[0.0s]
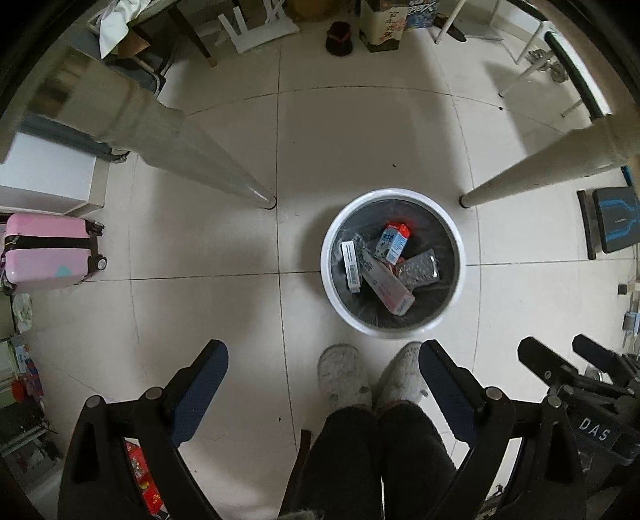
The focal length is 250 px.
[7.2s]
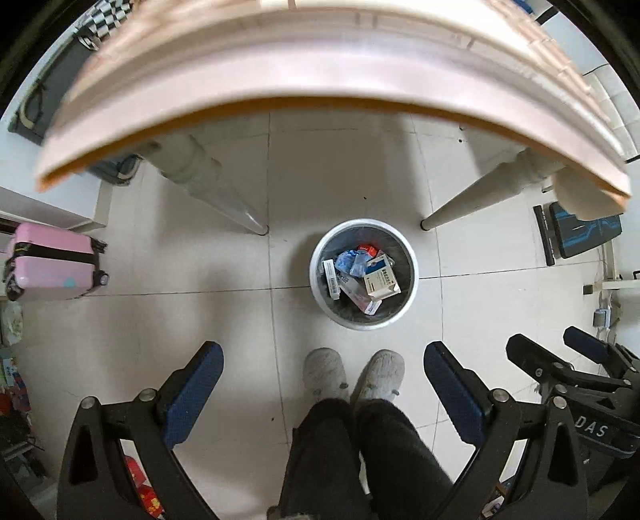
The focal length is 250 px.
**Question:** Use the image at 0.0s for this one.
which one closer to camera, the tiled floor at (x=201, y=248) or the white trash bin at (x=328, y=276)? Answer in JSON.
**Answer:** {"estimate": "white trash bin"}

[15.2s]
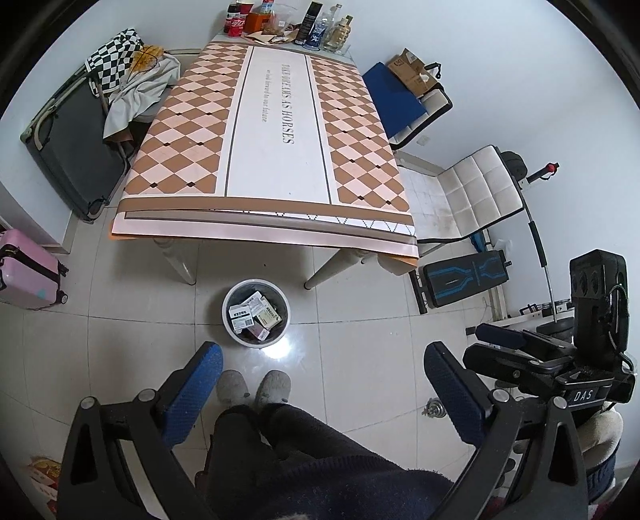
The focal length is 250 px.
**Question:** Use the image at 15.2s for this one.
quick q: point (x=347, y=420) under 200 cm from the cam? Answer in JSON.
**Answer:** {"estimate": true}

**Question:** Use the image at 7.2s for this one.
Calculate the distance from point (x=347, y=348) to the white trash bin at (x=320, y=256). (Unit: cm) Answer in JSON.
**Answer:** {"estimate_cm": 37}

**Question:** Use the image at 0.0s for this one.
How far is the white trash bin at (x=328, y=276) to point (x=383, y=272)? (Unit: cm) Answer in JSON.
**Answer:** {"estimate_cm": 15}

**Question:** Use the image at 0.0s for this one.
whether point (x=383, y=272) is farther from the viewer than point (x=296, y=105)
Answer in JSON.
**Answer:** {"estimate": false}

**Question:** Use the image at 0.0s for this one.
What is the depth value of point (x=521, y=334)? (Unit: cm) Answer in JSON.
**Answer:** {"estimate_cm": 62}

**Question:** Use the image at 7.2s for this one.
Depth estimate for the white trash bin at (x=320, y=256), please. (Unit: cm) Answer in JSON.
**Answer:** {"estimate_cm": 58}

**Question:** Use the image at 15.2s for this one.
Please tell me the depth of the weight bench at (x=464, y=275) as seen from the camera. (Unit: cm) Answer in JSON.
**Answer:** {"estimate_cm": 150}

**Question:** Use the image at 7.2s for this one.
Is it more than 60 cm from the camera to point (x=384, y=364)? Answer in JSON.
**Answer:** {"estimate": true}

